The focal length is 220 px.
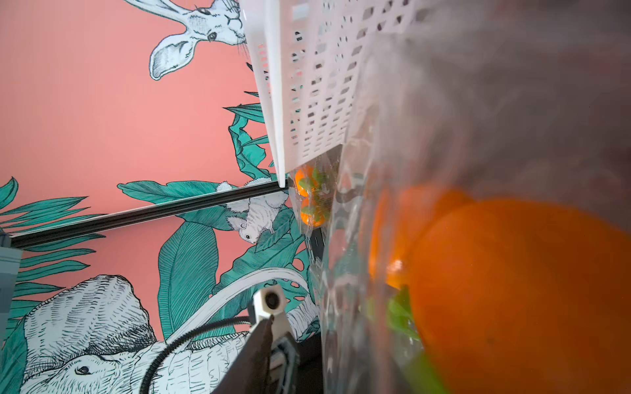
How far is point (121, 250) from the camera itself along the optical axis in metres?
0.742

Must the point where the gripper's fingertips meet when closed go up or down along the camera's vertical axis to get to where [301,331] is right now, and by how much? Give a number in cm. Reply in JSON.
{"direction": "down", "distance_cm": 32.9}

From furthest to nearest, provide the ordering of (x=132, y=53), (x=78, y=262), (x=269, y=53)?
(x=78, y=262) → (x=132, y=53) → (x=269, y=53)

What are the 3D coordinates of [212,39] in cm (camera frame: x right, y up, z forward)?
(-16.8, 25.5, 37.0)

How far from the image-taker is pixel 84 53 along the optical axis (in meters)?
0.345

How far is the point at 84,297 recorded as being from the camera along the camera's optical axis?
0.683m

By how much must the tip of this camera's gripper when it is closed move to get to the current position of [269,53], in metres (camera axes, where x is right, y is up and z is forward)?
(-0.020, 0.115, 0.007)

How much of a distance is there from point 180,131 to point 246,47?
0.841 feet

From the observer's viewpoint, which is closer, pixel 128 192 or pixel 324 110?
pixel 324 110

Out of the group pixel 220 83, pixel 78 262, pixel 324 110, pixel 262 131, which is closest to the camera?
pixel 324 110

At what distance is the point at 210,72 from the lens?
0.417m

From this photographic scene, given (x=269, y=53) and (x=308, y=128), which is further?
(x=308, y=128)

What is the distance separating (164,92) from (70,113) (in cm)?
18.0

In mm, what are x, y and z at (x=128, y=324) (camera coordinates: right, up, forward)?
(-558, -344, 668)

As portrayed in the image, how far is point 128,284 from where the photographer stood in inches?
27.81

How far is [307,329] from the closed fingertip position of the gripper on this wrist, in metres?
0.689

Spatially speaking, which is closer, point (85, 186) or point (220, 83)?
point (220, 83)

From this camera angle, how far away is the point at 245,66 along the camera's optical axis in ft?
1.385

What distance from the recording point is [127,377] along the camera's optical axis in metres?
0.624

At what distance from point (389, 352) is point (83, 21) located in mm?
517

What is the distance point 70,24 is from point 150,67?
0.096 meters

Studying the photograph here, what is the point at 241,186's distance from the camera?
2.655 ft

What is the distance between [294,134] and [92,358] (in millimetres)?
896

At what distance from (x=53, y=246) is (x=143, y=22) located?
32.25 inches

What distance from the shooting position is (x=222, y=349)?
0.664 metres

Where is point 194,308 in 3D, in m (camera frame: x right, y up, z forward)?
(-0.371, -0.312, 0.696)

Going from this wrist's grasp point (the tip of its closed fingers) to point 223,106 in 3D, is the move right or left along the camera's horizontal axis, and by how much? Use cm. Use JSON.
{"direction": "left", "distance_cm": 19.7}
